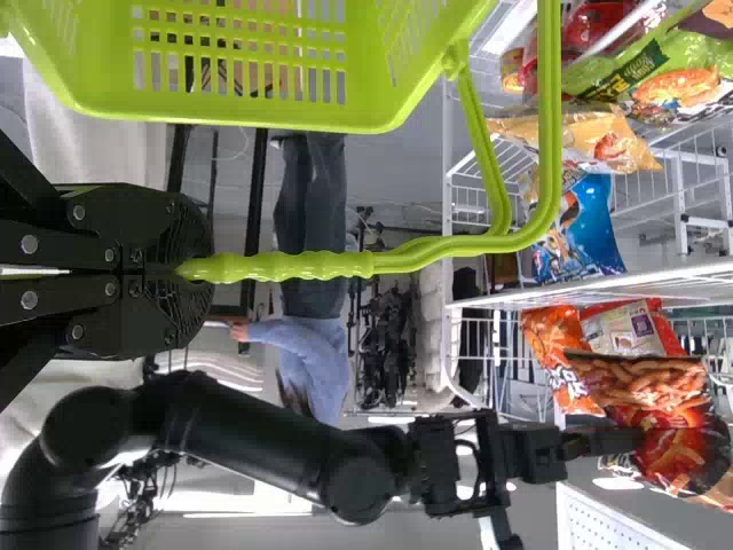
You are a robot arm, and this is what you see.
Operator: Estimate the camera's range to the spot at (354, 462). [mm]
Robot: Along the camera's viewing axis, the spot at (354, 462) is 422 mm out.
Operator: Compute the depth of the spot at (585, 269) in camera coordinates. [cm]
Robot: The z-distance from the camera to the spot at (585, 269) is 74.6 cm.
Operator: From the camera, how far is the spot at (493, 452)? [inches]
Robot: From the lens, the spot at (493, 452) is about 18.8 in away.
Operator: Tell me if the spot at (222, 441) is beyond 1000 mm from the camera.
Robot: no
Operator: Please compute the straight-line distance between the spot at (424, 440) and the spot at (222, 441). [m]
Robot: Measured in 3D, the distance from the spot at (424, 440) to the spot at (222, 441) is 0.203 m.
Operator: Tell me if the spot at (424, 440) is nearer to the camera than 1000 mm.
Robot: yes
